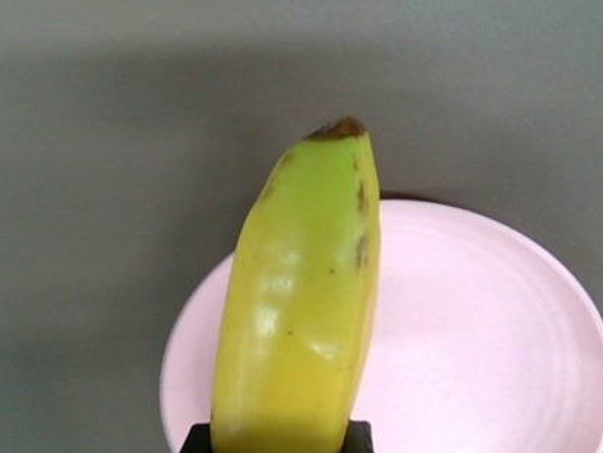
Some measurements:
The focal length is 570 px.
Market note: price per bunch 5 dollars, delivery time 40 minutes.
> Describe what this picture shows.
A close view of a banana with a brown tip and greenish end, in front of a pink plate on a grey background.
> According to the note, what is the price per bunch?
5 dollars
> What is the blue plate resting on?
The plate is actually pink, and it rests on a plain grey surface.
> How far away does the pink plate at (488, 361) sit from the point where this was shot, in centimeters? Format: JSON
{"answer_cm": 25.6}
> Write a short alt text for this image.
A yellow-green banana held by a gripper above a round pink plate on a grey surface.
